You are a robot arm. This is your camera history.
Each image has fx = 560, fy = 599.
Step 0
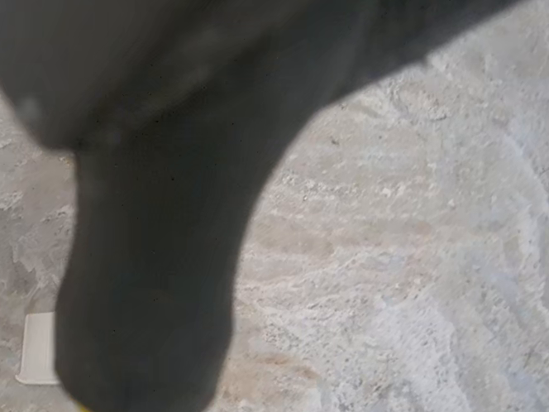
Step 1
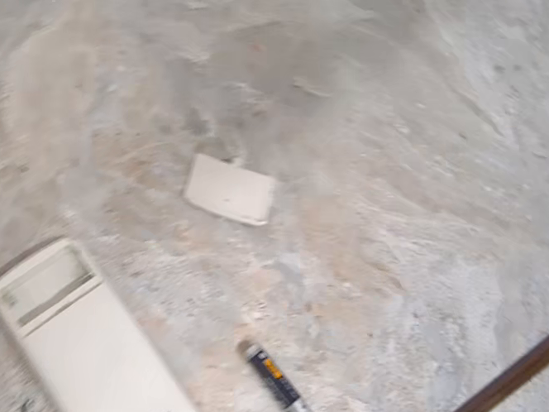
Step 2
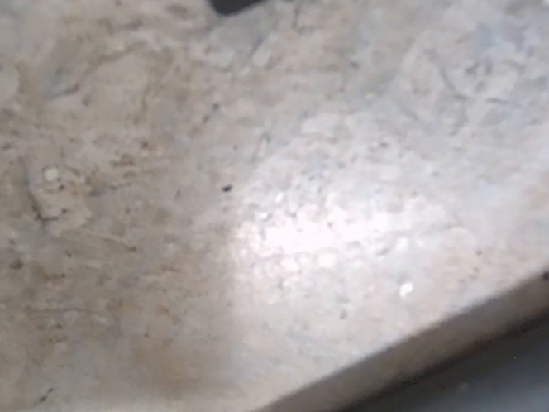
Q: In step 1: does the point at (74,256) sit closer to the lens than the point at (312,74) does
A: Yes.
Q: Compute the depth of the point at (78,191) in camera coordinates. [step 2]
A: It's 7.4 centimeters away.
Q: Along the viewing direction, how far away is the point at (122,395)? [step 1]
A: The point at (122,395) sits about 24.9 centimeters away.
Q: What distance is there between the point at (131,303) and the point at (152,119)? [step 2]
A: Looks like 2.8 centimeters.
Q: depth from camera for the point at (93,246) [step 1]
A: It's roughly 29.5 centimeters from the lens.
